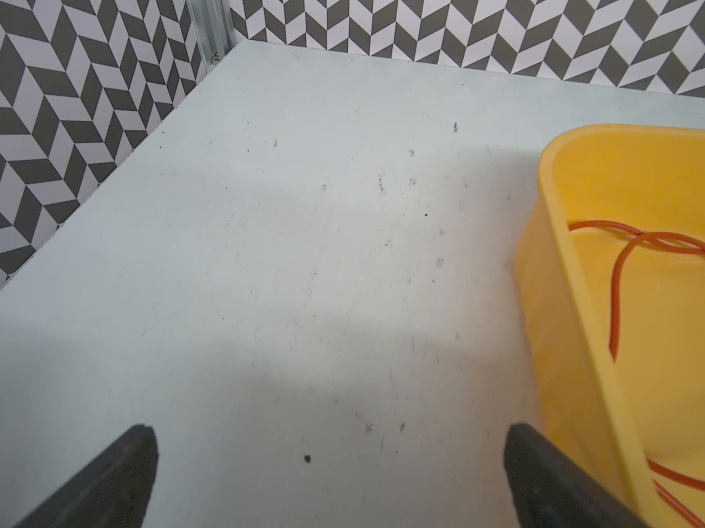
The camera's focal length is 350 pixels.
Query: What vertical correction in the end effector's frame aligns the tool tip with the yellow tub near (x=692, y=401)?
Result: Move the gripper 6.5cm down.
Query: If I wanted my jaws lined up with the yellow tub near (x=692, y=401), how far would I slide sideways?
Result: Roughly 19.5cm to the right.
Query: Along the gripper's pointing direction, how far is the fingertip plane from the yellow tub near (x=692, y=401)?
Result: Around 6.8cm forward.
